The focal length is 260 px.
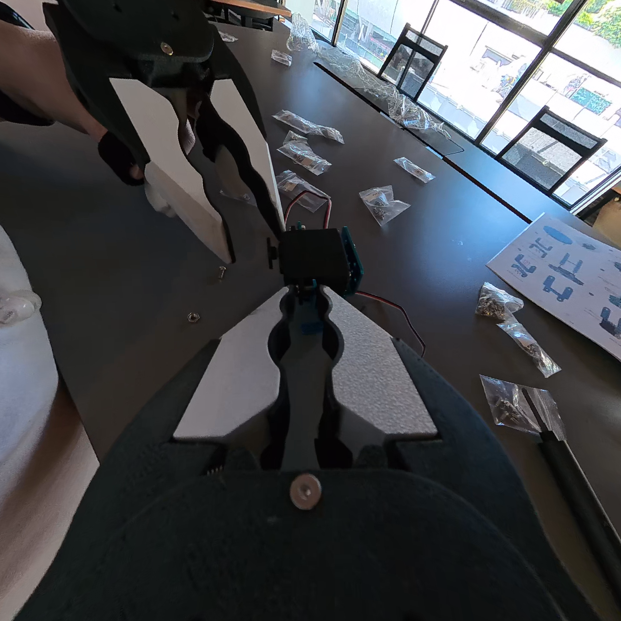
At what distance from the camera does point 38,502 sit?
0.121 metres

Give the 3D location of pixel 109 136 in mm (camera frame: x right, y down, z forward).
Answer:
(-116, -101, 150)

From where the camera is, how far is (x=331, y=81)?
0.538 meters

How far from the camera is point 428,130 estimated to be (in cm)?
54.0

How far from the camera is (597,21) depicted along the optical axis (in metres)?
2.057

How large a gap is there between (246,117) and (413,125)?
489 millimetres

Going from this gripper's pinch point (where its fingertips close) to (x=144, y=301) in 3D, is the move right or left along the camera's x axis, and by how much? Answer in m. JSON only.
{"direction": "left", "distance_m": 0.111}

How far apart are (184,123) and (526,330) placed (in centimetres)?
35.2

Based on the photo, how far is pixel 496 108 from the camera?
2688mm

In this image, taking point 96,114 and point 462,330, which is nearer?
point 96,114

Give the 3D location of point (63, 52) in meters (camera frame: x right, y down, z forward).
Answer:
(-0.112, -0.117, 0.118)

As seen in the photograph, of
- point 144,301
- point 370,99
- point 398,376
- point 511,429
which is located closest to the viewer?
point 398,376

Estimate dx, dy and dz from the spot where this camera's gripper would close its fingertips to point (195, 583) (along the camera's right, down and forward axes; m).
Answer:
(-0.016, 0.055, -0.113)

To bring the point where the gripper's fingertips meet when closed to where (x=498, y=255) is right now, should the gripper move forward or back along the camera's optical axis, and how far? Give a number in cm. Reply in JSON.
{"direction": "forward", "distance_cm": 18.5}

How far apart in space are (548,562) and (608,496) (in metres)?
0.246

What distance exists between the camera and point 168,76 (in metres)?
0.152

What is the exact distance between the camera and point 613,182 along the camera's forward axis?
2034 mm

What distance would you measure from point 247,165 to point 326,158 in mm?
224

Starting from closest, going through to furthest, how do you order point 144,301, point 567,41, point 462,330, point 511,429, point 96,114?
point 96,114 < point 144,301 < point 511,429 < point 462,330 < point 567,41

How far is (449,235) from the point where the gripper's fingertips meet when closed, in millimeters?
267

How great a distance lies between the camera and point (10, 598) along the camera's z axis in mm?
103

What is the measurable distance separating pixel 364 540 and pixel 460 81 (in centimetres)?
404.7

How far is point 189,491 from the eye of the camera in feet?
0.165

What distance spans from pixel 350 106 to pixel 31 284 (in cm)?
55.1

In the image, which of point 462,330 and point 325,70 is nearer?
point 462,330

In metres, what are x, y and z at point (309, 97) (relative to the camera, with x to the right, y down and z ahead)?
(-0.001, -0.373, 0.457)

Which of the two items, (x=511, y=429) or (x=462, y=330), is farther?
(x=462, y=330)
